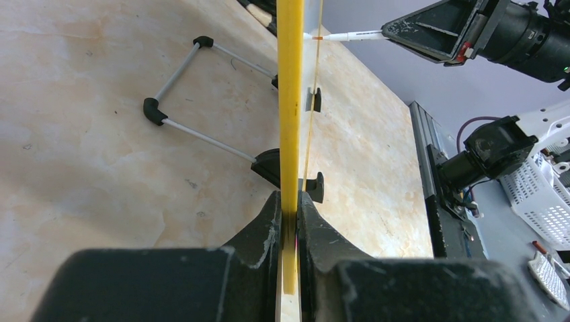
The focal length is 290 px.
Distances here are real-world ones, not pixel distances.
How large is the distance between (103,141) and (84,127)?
1.6cm

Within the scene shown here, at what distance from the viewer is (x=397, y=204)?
410mm

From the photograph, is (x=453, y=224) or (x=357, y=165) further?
(x=453, y=224)

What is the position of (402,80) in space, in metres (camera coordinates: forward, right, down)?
(0.795, 0.311, -0.221)

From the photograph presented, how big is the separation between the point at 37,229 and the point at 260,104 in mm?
239

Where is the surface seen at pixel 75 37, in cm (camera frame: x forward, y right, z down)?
(23.6, -17.6, -10.2)

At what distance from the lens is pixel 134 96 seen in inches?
9.41

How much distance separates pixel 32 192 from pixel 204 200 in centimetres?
10.1

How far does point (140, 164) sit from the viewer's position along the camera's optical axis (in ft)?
0.68

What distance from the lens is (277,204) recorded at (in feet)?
0.39

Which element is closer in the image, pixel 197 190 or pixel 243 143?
pixel 197 190

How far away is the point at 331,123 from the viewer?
16.91 inches

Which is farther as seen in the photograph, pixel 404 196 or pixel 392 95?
pixel 392 95

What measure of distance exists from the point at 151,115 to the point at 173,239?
0.10 m

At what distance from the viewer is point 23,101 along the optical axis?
0.603 feet

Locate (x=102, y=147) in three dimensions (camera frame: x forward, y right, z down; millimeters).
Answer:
(198, -129, -9)

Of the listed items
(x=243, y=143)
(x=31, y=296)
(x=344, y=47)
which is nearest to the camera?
(x=31, y=296)

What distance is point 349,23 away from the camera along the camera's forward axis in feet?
2.40

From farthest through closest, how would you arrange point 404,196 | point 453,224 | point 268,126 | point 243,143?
point 453,224
point 404,196
point 268,126
point 243,143

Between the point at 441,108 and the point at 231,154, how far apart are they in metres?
0.75

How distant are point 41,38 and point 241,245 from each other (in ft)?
0.80

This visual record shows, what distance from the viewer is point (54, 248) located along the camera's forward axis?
0.15 m

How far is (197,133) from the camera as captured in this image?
253mm
